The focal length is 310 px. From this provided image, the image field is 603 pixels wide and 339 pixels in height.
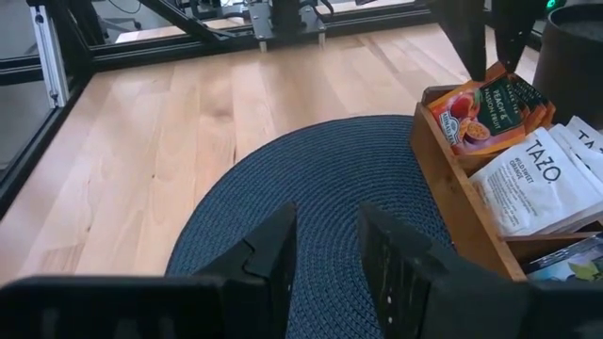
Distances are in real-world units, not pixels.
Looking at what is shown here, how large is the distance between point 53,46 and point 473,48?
551 millimetres

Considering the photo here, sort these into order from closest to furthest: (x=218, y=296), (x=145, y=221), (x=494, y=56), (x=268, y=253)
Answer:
(x=218, y=296), (x=268, y=253), (x=145, y=221), (x=494, y=56)

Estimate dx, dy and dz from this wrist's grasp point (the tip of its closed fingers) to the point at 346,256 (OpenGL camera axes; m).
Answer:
(0.024, -0.050, -0.131)

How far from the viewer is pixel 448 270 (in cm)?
6.2

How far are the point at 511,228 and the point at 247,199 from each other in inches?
8.30

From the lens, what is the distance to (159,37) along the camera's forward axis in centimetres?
55.1

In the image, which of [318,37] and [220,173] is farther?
[318,37]

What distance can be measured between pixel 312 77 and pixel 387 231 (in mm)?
405

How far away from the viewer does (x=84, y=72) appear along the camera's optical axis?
509 millimetres

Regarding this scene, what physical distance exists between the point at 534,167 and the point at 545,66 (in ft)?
0.643

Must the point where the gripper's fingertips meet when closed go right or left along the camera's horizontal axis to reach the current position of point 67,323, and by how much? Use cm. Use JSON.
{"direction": "left", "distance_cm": 3.8}

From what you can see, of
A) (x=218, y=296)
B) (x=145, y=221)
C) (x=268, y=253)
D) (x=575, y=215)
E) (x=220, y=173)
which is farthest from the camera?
(x=220, y=173)

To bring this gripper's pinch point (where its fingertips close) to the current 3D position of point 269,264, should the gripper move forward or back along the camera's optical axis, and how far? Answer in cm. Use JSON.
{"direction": "back", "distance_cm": 4.6}

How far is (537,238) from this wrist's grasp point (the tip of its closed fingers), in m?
0.158

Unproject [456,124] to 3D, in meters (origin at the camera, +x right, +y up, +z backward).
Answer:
(0.134, 0.038, -0.264)

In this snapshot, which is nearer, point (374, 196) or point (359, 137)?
point (374, 196)

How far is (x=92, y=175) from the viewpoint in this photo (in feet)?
1.087

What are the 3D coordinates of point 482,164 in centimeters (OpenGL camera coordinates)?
(14.6, 0.4, -24.5)

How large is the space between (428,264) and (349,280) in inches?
6.81

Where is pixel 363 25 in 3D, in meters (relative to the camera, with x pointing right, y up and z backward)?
(0.112, 0.265, -0.563)

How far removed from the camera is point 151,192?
30.7 centimetres

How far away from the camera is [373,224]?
0.088 m

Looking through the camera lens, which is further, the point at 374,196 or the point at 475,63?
the point at 374,196

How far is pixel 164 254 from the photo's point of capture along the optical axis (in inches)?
9.96

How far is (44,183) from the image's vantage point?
1.077 ft

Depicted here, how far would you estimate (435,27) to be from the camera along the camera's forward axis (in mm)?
565

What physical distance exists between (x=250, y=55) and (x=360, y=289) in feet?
1.447
